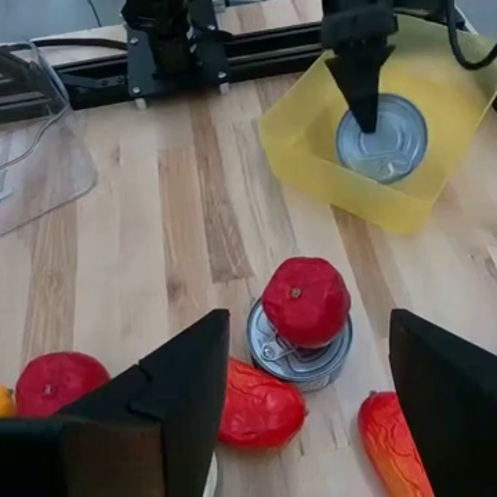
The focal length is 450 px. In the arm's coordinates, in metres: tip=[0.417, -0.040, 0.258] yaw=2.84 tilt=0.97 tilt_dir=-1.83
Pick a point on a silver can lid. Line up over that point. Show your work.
Silver can lid: at (384, 153)
Going straight down, the gripper lands at: (303, 485)
Offset right in the picture ≈ 0.090 m
Offset up in the picture ≈ 0.283 m
Picture right, in the arm's axes = (cos(yaw), sin(yaw)) = (cos(2.84), sin(2.84)) = (-0.955, 0.297)
Picture up, in the arm's axes = (-sin(yaw), cos(yaw)) = (-0.297, -0.955)
Move = offset right × picture right + offset up × picture up = 0.090 × (-0.955, 0.297) + 0.283 × (-0.297, -0.955) = (-0.170, -0.244) m
Goal = tip + move = (0.417, -0.040) + (-0.170, -0.244) = (0.247, -0.284) m
Length of the move = √((-0.170)² + (-0.244)²) = 0.297 m
Lined up already (within 0.02 m)? 0.297 ≥ 0.02, so no
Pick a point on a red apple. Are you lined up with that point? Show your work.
Red apple: at (62, 374)
Going straight down, the gripper lands at: (303, 485)
Offset right in the picture ≈ -0.176 m
Offset up in the picture ≈ 0.067 m
Picture right, in the arm's axes = (cos(yaw), sin(yaw)) = (cos(2.84), sin(2.84)) = (-0.955, 0.297)
Picture up, in the arm's axes = (-sin(yaw), cos(yaw)) = (-0.297, -0.955)
Move = offset right × picture right + offset up × picture up = -0.176 × (-0.955, 0.297) + 0.067 × (-0.297, -0.955) = (0.148, -0.116) m
Goal = tip + move = (0.417, -0.040) + (0.148, -0.116) = (0.565, -0.156) m
Length of the move = √(0.148² + (-0.116)²) = 0.188 m
Lined up (within 0.02 m)? 0.188 ≥ 0.02, so no
